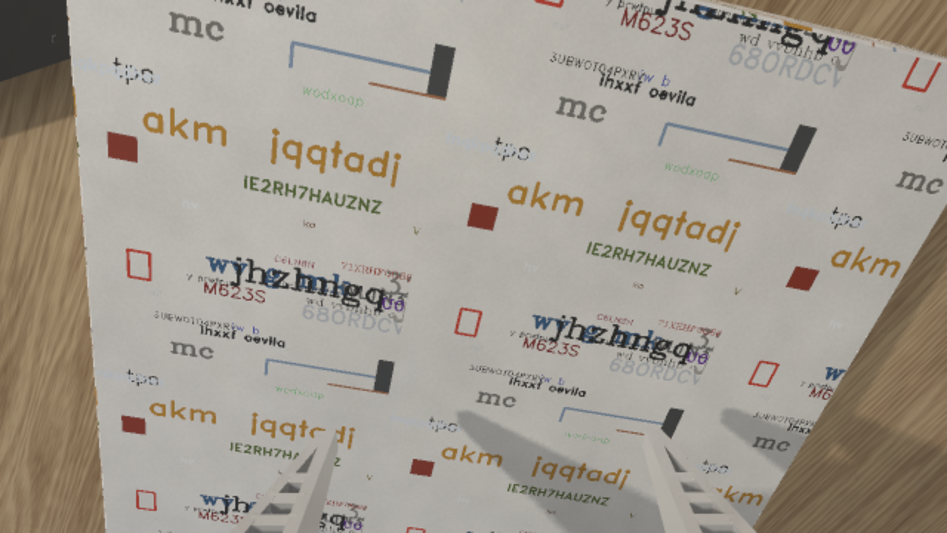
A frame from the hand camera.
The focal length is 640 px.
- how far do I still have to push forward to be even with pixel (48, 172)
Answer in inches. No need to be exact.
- 3in
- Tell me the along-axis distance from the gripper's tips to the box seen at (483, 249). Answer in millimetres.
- 36mm
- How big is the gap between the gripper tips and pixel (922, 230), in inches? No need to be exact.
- 5in
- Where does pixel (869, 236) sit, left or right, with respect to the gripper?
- Right
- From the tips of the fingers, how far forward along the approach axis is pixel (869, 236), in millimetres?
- 39mm
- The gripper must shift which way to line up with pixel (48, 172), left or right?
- Left
